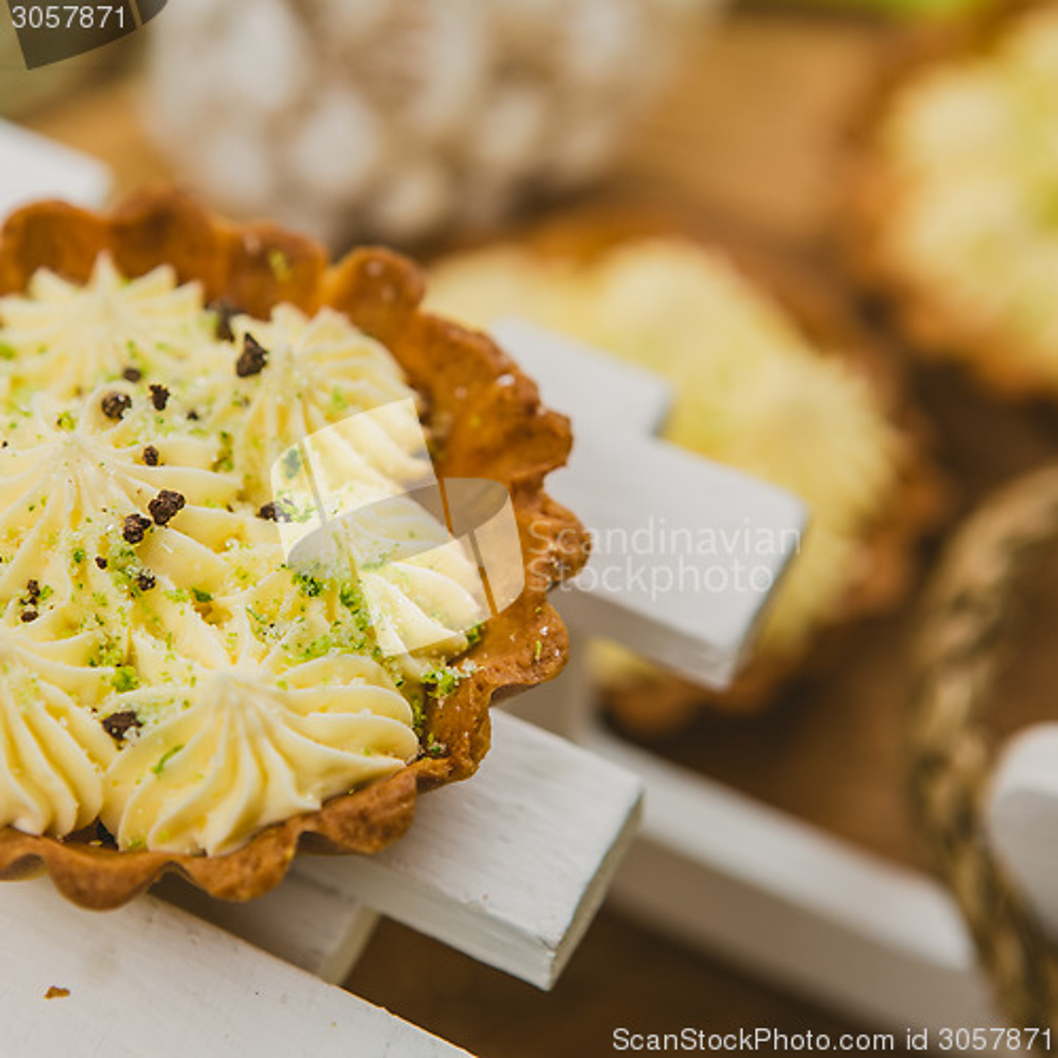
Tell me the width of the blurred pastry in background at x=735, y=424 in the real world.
8.5cm

